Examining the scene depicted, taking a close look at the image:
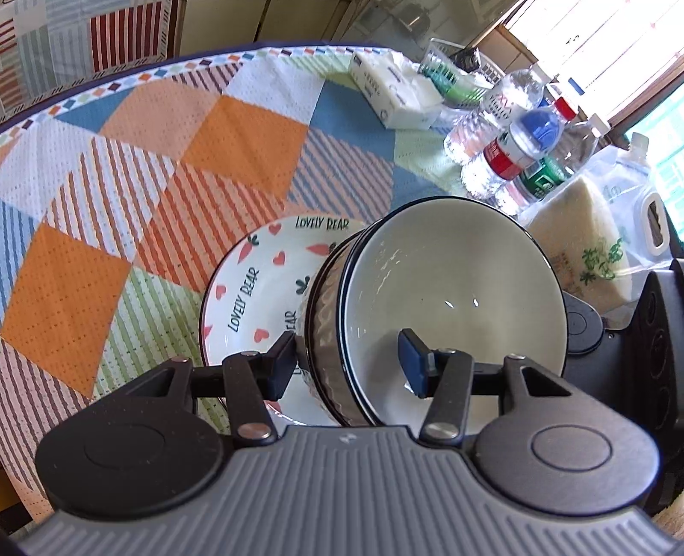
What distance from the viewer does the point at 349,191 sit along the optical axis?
1.181ft

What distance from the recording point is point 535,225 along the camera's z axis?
17.07 inches

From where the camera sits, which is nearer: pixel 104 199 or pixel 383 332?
pixel 383 332

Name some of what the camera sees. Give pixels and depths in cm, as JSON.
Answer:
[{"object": "patterned tablecloth", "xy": [150, 171], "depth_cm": 27.3}, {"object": "basket", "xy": [458, 72], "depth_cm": 37.4}, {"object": "rice bag", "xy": [585, 247], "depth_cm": 35.1}, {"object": "tissue pack", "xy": [393, 92], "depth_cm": 39.2}]

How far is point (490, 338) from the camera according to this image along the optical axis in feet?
0.532

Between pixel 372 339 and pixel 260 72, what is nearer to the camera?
pixel 372 339

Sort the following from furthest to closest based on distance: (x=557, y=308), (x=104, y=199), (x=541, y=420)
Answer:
(x=104, y=199)
(x=557, y=308)
(x=541, y=420)

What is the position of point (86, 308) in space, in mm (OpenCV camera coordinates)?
(-222, 38, 206)

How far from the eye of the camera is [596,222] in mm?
336

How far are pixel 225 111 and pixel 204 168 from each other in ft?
0.305

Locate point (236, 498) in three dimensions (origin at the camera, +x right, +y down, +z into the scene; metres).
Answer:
(-0.019, 0.040, 0.041)

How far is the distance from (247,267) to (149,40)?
1.091m

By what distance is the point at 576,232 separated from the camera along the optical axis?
0.362m

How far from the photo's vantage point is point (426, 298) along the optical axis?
17.3 cm

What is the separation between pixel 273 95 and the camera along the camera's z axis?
37.5 centimetres

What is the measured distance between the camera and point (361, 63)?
411 millimetres

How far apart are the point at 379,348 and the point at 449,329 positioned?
0.146 ft

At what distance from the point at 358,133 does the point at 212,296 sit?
29.9 centimetres
